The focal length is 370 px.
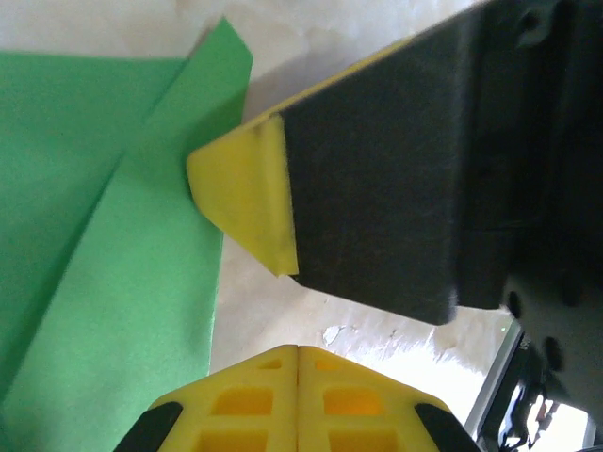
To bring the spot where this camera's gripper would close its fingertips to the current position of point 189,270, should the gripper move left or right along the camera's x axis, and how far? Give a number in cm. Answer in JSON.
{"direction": "left", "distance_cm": 3.0}

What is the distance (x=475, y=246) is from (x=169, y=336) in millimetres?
79

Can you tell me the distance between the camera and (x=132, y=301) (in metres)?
0.092

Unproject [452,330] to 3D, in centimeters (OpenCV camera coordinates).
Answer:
(9.1, 5.9, 21.4)

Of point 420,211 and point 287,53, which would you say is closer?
point 420,211

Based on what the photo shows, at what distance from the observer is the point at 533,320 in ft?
0.243

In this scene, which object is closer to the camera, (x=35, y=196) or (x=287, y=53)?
(x=35, y=196)

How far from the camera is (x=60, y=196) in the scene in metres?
0.080

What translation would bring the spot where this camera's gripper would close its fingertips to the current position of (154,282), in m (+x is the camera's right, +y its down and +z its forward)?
(-0.037, -0.020, 0.001)

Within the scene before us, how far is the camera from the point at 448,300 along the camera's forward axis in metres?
0.075

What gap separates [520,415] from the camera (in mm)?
285

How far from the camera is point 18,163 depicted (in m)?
0.075

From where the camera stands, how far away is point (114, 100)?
86mm

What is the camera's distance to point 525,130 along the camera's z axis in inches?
2.57

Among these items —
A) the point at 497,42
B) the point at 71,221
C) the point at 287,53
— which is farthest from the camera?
the point at 287,53

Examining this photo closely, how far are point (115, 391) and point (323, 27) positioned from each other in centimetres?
13.0

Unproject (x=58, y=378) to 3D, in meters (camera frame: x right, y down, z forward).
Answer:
(-0.053, 0.033, 0.082)

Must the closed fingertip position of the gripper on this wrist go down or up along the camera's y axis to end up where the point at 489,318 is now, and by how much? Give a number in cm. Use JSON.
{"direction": "down", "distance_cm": 2.7}

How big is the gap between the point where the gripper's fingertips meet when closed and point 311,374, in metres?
0.020

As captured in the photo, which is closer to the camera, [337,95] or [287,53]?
[337,95]

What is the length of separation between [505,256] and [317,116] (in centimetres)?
4.8

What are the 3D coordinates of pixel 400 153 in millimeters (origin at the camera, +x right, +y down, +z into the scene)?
(18, -13, 64)

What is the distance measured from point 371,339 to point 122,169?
0.398 ft

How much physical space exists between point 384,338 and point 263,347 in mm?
70

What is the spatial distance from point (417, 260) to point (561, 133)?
3.3 cm

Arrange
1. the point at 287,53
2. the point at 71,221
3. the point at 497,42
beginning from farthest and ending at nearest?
the point at 287,53 → the point at 71,221 → the point at 497,42

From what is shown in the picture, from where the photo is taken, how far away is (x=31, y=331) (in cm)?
7.8
